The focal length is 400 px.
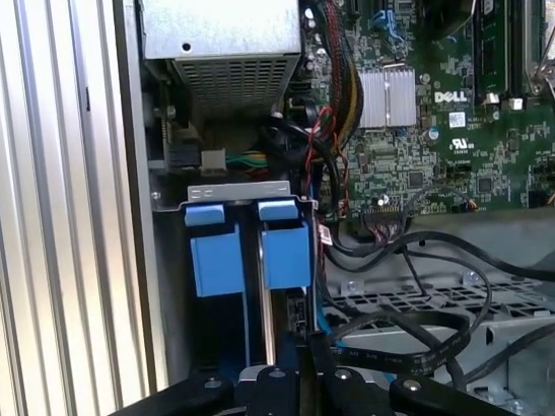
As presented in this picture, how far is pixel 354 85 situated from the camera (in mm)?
245

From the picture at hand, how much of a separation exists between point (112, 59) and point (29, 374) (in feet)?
0.859

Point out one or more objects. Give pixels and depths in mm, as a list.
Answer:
- disk [284, 257]: 175 mm

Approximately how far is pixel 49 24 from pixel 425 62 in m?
0.292

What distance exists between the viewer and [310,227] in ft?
0.584

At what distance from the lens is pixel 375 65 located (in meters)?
0.312

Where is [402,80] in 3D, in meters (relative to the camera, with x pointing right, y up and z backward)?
(0.094, 0.096, -0.310)

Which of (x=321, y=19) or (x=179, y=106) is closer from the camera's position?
(x=179, y=106)

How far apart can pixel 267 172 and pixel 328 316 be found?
102 millimetres

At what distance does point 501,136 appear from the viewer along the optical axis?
0.329 metres

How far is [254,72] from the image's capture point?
0.608 feet

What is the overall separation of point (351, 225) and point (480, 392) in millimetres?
143

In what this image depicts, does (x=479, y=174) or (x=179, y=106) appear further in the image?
(x=479, y=174)

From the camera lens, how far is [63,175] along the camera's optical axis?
31.3cm

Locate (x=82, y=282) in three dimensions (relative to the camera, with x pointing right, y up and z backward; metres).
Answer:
(-0.157, -0.060, -0.316)

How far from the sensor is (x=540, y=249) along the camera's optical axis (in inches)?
13.70

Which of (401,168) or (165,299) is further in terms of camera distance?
(401,168)

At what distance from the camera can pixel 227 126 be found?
0.299 meters
